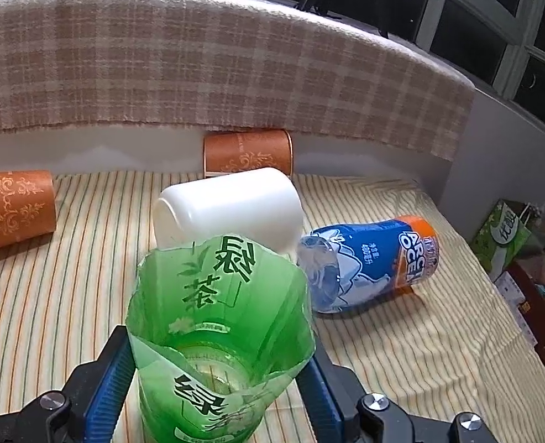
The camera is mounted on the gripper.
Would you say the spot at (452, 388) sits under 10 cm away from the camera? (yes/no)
no
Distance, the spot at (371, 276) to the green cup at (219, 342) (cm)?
13.7 cm
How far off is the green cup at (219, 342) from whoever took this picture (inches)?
5.5 in
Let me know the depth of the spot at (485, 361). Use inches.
10.4 in
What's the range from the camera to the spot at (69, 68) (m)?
0.242 m
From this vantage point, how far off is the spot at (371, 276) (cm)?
23.8 cm
